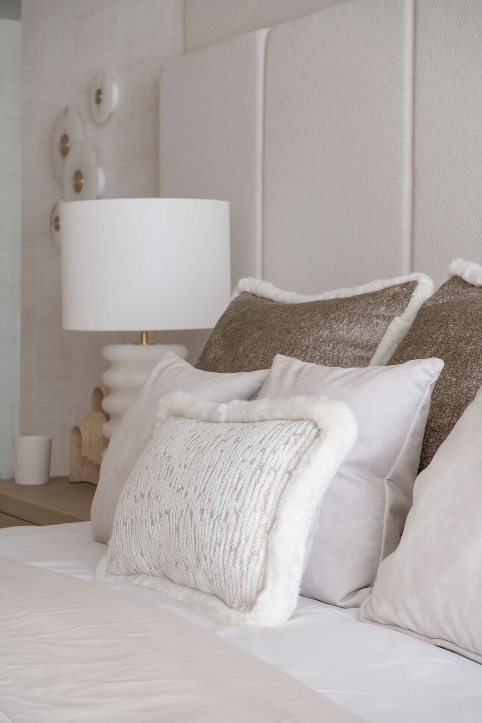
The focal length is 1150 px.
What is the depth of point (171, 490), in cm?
181.9
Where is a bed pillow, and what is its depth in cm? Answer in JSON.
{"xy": [228, 504], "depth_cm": 173.7}
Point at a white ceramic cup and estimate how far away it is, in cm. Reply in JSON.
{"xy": [32, 459], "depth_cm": 299.5}
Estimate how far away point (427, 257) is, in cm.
239.6
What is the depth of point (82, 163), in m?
3.513
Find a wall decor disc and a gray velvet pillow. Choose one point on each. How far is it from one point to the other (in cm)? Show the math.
Wall decor disc: at (65, 138), depth ≈ 363.3 cm
Gray velvet pillow: at (363, 470), depth ≈ 183.5 cm
Difference across the image ≈ 115.8 cm
Depth difference = 363.3 - 183.5 = 179.8 cm
Straight-line distance = √(difference across the image² + depth difference²) = √(115.8² + 179.8²) = 213.9 cm
